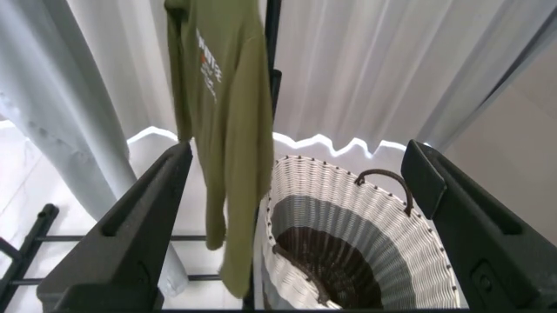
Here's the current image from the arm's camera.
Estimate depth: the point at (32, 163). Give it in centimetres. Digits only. 116
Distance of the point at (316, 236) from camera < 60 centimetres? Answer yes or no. No.
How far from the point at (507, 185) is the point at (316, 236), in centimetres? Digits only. 66
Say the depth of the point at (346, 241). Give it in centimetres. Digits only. 88
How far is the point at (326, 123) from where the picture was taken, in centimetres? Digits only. 137
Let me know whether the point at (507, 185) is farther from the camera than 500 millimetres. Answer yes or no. Yes.
